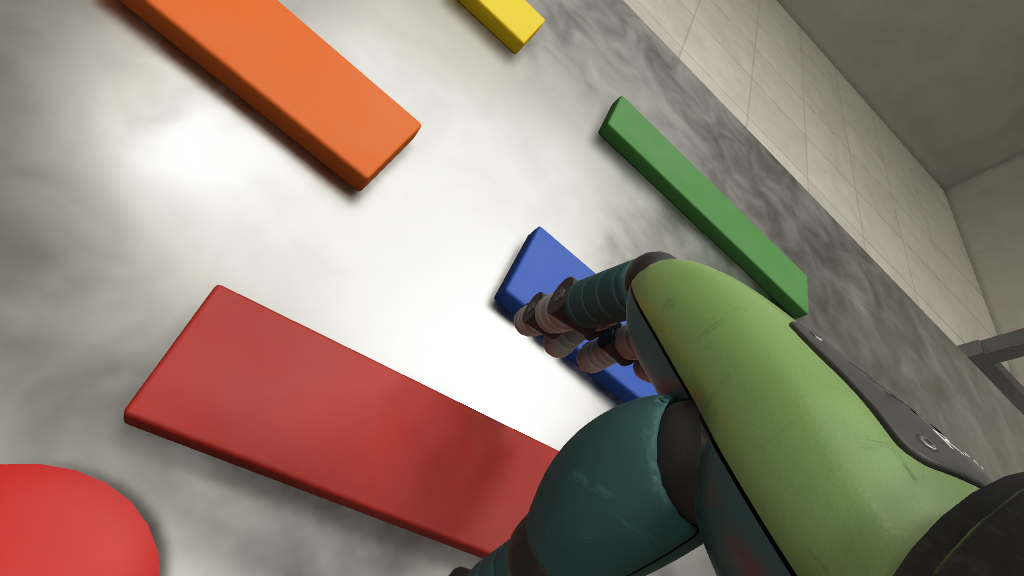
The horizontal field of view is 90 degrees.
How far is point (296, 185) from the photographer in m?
0.25

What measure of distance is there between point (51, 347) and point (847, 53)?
6.81m

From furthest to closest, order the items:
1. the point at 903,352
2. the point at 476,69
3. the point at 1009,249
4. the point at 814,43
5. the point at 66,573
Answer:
the point at 814,43 → the point at 1009,249 → the point at 903,352 → the point at 476,69 → the point at 66,573

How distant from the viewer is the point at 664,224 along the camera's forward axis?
0.43 metres

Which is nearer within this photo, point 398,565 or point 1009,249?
point 398,565

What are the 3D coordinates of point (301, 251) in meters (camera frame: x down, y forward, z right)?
(-0.017, 0.237, -0.097)

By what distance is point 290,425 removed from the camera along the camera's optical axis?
190mm

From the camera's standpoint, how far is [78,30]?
8.78 inches

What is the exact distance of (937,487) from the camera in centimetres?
6.9

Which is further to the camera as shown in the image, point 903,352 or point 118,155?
point 903,352

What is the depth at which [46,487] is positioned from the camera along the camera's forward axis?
139mm

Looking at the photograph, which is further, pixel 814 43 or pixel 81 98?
pixel 814 43

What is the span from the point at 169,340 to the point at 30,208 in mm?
66

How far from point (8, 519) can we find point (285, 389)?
7.9 centimetres

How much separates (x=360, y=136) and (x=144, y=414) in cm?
16.1

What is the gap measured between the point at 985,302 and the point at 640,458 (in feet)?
20.65

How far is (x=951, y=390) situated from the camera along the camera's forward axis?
647mm

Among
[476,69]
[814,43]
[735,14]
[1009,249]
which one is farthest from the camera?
[814,43]

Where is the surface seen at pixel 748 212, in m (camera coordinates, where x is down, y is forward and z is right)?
(-0.078, 0.534, 0.244)

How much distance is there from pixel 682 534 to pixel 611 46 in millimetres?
521

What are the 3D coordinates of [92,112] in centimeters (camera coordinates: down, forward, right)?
(-7.2, 21.2, -17.2)

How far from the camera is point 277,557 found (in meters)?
0.18

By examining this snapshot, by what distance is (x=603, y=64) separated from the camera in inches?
19.42
